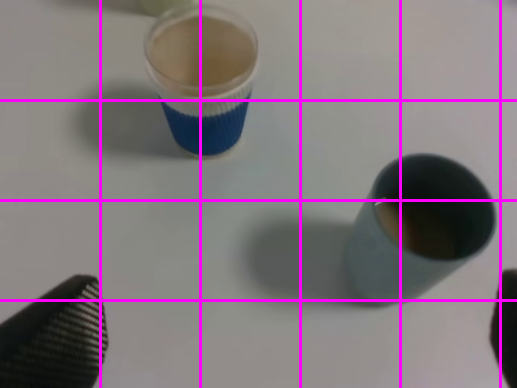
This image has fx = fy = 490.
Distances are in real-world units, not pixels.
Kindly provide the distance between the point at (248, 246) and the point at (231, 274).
0.023 m
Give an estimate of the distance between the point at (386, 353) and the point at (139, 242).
0.170 m
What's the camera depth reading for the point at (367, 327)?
0.306 m
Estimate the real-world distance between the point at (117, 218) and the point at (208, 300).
0.084 m
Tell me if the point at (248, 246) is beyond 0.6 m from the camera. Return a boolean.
false
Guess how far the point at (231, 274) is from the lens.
0.318 m
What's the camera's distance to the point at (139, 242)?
0.324 m
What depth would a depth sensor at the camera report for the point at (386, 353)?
0.299 m
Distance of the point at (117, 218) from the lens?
0.332 m
